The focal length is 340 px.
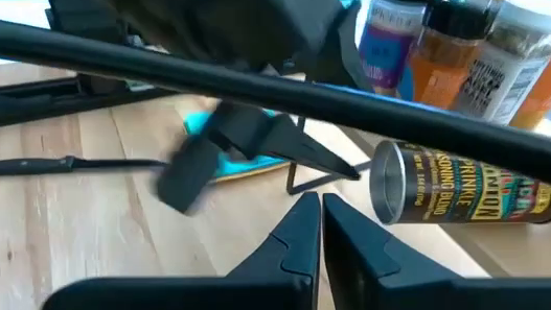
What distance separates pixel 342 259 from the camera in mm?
79

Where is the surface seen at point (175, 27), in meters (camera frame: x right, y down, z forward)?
(-0.045, -0.058, 0.154)

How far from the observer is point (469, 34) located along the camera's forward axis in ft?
0.701

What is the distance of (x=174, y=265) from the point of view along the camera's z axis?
0.329 m

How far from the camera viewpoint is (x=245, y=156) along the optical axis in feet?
0.536

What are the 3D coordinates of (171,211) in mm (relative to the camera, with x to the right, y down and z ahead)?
(-113, 62, 378)

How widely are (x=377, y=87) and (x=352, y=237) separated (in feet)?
0.778

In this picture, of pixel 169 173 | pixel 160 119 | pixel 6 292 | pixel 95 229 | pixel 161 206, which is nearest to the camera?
pixel 169 173

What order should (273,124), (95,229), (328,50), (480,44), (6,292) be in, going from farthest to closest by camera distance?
1. (95,229)
2. (6,292)
3. (480,44)
4. (328,50)
5. (273,124)

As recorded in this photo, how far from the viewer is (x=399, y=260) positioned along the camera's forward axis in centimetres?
6.3

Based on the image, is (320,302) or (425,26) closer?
(425,26)

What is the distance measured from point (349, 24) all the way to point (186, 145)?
107 mm

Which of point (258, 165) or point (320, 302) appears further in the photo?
point (258, 165)

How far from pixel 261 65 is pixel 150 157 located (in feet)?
1.058

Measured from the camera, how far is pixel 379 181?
0.213 meters

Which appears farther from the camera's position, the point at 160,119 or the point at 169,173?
the point at 160,119

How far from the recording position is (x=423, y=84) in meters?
0.241

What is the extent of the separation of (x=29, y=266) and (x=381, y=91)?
0.353 m

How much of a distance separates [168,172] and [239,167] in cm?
26.7

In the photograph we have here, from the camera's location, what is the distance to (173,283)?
0.036 metres

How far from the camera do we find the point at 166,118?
50.3cm

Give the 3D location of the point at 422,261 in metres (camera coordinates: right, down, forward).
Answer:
(0.028, 0.020, 0.062)
